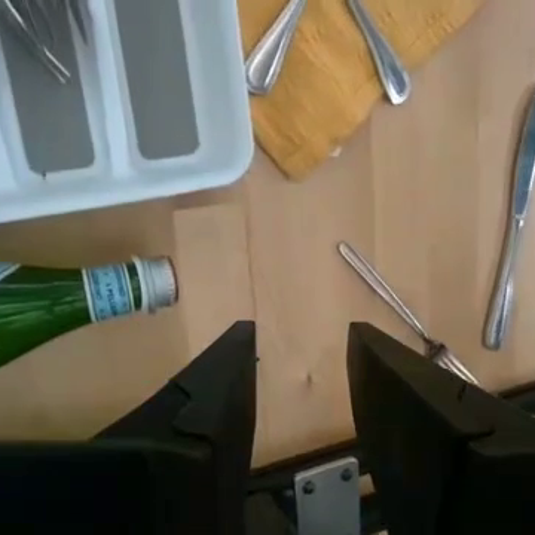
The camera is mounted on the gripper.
measured fingertip distance to the fork at (x=382, y=287) (inches): 10.2
